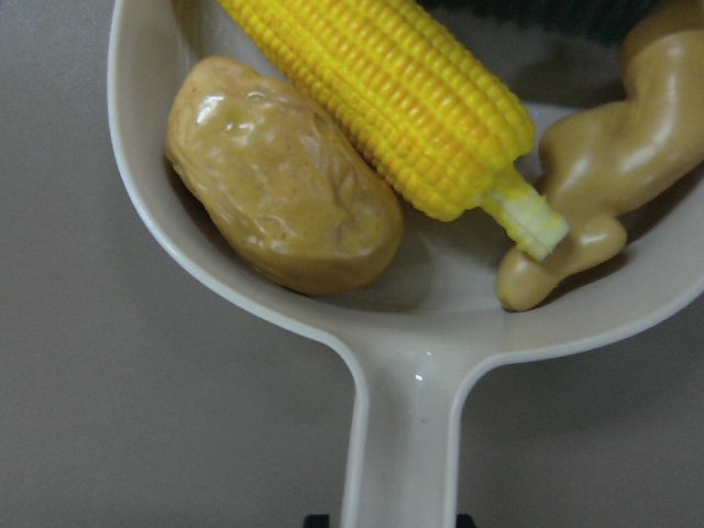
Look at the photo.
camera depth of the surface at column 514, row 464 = 8.0 inches
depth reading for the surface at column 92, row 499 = 8.2 inches
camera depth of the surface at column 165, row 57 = 7.5 inches
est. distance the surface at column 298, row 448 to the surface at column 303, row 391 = 0.9 inches
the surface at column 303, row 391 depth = 8.1 inches
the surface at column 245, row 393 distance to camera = 8.1 inches
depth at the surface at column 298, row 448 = 8.1 inches
